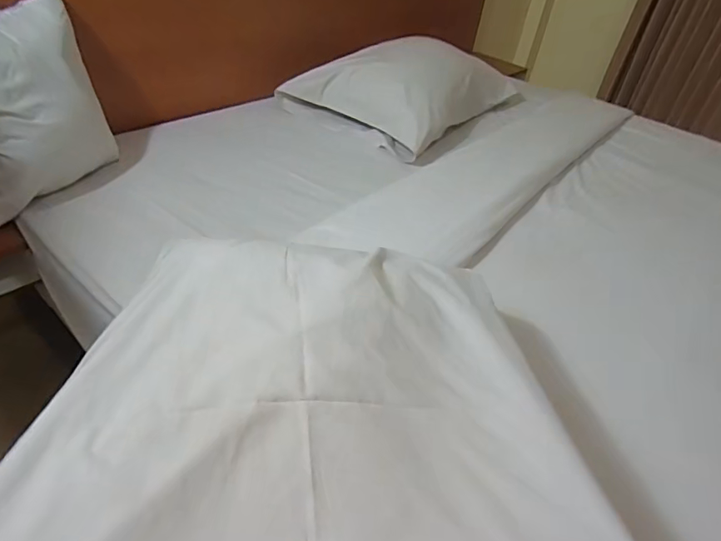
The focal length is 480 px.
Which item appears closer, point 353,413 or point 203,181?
point 353,413

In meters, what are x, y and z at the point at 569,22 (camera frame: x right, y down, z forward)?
(1.031, -1.219, 2.363)

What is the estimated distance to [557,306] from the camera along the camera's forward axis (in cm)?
91.7

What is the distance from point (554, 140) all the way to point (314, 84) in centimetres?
72.1

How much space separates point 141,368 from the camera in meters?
0.456

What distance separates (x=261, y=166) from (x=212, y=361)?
786 millimetres

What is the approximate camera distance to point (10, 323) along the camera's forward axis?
1.161m

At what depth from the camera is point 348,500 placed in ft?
1.253

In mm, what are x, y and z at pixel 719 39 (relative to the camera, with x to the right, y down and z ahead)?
(1561, -1004, 2085)

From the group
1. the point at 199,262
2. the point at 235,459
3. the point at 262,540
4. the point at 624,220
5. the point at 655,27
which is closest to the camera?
the point at 262,540

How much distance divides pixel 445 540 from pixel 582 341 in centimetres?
64.7

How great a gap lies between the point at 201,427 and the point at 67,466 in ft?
0.331

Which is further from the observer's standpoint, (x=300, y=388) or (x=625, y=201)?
(x=625, y=201)

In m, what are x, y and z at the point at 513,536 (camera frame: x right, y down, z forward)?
(0.121, 0.211, 0.380)

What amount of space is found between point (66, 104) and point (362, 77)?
2.422 feet

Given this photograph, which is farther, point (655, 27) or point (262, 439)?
point (655, 27)

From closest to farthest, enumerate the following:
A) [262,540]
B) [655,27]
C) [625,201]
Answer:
[262,540] < [625,201] < [655,27]

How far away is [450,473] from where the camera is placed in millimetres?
418

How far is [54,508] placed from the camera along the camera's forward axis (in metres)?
0.347

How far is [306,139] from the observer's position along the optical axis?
4.207 feet

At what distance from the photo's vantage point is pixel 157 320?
507mm

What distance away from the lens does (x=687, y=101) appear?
7.430 feet

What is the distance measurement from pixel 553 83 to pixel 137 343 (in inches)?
103.34
